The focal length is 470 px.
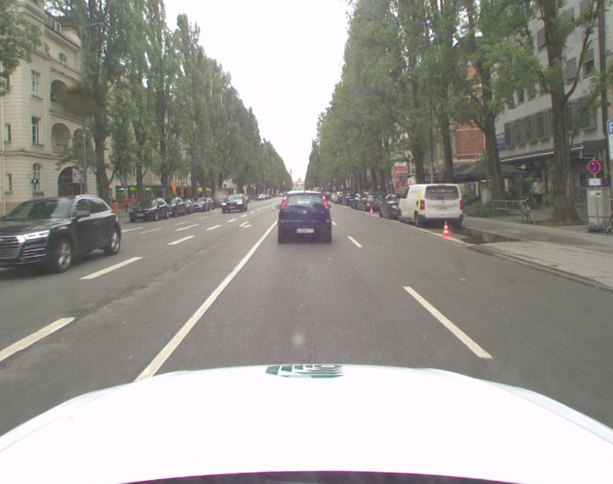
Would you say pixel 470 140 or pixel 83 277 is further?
pixel 470 140

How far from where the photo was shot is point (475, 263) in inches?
385

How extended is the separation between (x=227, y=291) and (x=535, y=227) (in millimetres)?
13919

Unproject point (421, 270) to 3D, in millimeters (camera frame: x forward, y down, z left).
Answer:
(9108, 513, -2187)

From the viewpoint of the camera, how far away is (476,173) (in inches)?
1188

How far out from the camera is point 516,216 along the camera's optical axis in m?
23.2

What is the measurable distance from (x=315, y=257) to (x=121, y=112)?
102 ft

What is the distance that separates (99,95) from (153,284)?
113 ft

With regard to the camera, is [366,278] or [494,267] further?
[494,267]

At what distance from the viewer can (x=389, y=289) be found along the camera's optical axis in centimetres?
738

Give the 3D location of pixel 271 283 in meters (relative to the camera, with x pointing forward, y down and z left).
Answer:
(7.87, 0.66, 0.60)

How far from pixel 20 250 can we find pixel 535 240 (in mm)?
13133

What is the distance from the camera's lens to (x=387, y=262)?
1012 cm

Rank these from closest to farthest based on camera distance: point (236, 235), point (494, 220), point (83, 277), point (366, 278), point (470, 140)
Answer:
point (366, 278) → point (83, 277) → point (236, 235) → point (494, 220) → point (470, 140)

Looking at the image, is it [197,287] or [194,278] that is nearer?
[197,287]

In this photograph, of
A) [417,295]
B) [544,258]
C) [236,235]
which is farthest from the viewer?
[236,235]

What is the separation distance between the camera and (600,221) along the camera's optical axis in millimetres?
15763

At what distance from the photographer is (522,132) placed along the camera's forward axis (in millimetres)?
35022

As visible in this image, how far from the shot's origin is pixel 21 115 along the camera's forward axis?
1415 inches

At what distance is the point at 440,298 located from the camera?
665cm

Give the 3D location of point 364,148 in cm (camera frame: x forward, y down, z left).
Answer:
(6020, -1215, -744)

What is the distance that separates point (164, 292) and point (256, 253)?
465 cm

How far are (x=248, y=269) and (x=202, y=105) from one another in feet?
204
